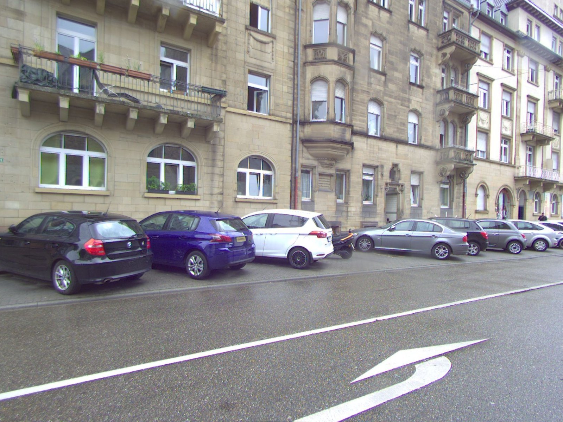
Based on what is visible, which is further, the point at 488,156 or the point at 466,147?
the point at 488,156

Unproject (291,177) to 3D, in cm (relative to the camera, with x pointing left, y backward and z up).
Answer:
(-46, -1674, 156)

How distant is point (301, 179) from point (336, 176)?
115 inches

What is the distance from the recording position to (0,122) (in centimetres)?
1021

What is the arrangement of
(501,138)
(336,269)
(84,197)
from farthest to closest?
(501,138) > (84,197) > (336,269)

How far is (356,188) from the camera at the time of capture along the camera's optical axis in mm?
19272

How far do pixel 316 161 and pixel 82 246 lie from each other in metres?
13.1

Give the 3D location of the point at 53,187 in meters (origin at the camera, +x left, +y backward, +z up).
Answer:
(7.37, -10.94, 0.72)

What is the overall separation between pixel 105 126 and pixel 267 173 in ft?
24.4

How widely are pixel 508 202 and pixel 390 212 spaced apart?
14066 millimetres

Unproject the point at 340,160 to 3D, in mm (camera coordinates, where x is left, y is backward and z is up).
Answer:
(-3116, -18559, 2597)

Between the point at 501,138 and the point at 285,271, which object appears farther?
the point at 501,138

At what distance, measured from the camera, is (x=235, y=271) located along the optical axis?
8.63 metres

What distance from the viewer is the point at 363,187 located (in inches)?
814

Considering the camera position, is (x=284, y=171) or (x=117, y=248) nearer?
(x=117, y=248)

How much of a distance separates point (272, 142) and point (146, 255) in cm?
1046

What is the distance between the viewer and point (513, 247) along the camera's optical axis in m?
16.4

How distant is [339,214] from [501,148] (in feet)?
63.3

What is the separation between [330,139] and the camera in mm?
16798

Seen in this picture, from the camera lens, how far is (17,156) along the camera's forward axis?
10.4 m

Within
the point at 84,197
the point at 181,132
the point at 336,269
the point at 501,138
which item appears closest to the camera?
the point at 336,269

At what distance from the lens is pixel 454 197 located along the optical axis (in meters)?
24.7

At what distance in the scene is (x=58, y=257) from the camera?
606 centimetres
